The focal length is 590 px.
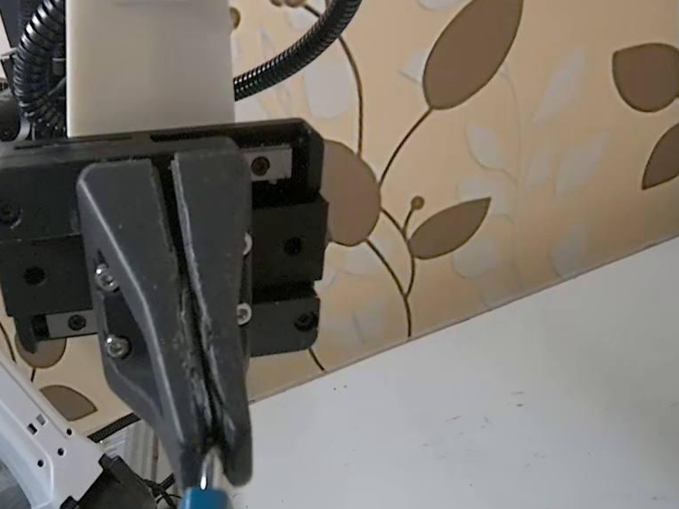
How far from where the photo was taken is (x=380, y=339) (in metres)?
0.860

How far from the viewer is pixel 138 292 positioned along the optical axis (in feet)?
0.427

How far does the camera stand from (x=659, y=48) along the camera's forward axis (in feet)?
2.664

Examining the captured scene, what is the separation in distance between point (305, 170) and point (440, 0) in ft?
1.941

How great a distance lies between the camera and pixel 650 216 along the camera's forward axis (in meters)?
0.889

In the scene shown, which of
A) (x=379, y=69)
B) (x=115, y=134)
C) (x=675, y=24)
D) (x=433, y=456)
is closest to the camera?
(x=115, y=134)

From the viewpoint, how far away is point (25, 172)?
0.148 metres

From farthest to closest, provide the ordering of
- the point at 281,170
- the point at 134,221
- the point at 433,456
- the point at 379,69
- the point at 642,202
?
the point at 642,202, the point at 379,69, the point at 433,456, the point at 281,170, the point at 134,221

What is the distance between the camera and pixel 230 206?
15.2 centimetres

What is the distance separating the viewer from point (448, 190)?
80.7 centimetres

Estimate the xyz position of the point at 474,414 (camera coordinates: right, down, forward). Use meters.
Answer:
(0.130, 0.155, 0.647)

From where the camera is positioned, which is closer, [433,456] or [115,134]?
[115,134]

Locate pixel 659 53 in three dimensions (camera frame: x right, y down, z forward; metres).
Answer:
(0.353, -0.214, 0.814)

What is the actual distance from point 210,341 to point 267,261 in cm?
7.4

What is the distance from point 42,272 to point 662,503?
0.508 meters

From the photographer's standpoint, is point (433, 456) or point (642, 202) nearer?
point (433, 456)

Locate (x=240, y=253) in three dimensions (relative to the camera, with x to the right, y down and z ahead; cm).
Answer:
(-2.5, 0.0, 14.5)

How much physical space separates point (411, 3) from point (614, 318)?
38.9 centimetres

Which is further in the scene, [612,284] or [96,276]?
[612,284]

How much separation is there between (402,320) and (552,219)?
0.724 feet

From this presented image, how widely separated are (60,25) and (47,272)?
0.071m

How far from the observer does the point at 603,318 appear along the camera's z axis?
2.381 feet

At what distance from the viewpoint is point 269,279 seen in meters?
0.200
